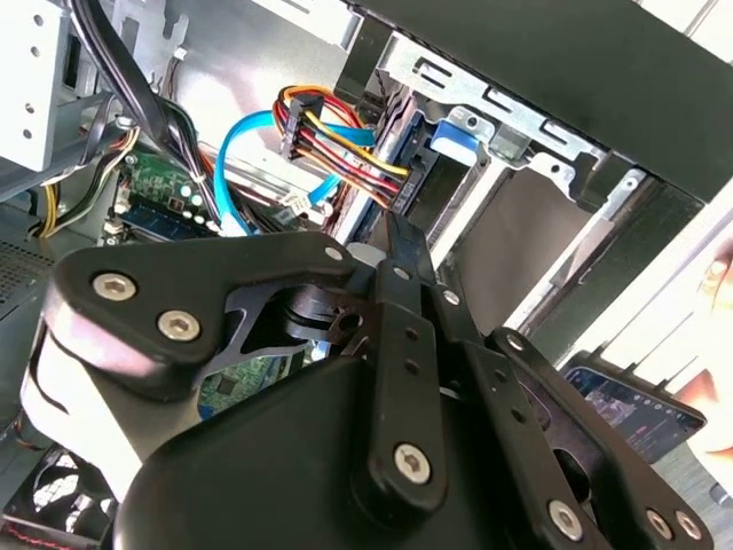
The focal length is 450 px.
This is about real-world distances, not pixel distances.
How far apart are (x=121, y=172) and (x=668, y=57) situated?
317mm

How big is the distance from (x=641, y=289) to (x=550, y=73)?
30.0 cm

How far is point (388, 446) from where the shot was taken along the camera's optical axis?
65 mm

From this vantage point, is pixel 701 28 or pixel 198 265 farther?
pixel 701 28

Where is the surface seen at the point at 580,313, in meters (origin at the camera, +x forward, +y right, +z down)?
(0.176, 0.084, 0.016)

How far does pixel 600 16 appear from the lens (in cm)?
12.8

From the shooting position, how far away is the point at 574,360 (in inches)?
15.88

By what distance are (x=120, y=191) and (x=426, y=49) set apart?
275 millimetres

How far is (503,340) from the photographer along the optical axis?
0.12 m

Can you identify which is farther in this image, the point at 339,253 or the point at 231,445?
the point at 339,253

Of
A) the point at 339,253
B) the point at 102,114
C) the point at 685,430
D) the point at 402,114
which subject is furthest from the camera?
the point at 685,430

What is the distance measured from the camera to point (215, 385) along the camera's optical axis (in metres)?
0.42

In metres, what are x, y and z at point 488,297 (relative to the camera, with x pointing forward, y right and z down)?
(0.267, 0.073, 0.015)

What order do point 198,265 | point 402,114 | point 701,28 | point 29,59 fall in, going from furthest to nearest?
1. point 701,28
2. point 402,114
3. point 29,59
4. point 198,265

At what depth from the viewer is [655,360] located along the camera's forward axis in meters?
0.41

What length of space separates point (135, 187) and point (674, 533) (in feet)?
1.15

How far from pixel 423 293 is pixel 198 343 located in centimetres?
7.3

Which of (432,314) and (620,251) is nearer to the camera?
(432,314)

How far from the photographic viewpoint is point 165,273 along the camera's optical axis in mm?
80

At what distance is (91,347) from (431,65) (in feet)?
0.40

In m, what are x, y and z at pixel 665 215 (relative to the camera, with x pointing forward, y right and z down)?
(0.156, 0.104, -0.020)

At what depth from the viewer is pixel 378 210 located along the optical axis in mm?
184

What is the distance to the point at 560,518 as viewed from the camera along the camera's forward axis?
0.07 meters
